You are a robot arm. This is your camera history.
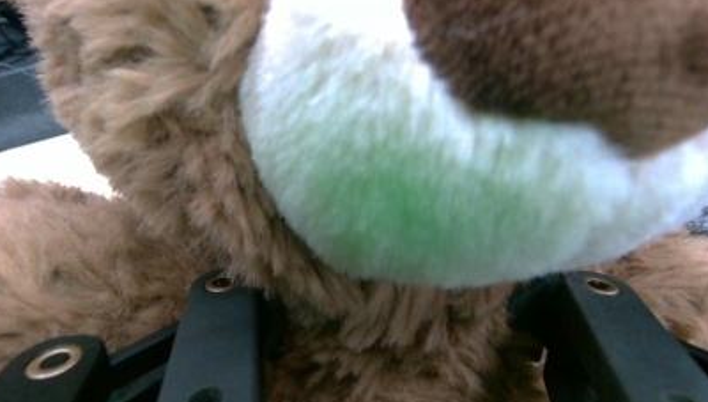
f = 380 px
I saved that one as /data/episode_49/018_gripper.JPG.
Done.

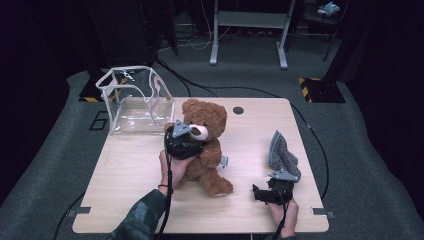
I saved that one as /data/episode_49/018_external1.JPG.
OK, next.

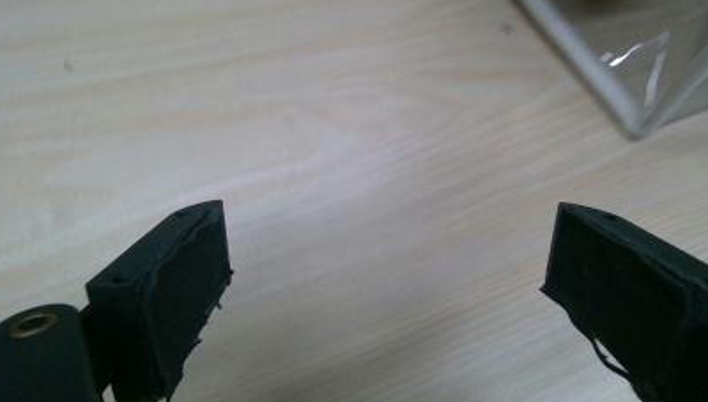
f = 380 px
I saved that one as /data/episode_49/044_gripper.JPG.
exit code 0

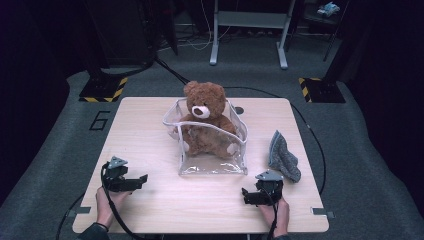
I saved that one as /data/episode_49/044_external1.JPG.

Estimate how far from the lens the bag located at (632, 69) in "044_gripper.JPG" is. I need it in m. Approx. 0.197m
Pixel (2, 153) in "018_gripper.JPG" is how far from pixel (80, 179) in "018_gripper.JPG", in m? Approx. 0.088m
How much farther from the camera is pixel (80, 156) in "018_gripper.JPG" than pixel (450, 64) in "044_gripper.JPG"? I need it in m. 0.171m
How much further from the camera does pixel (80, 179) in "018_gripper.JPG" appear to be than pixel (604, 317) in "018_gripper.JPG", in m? Approx. 0.271m
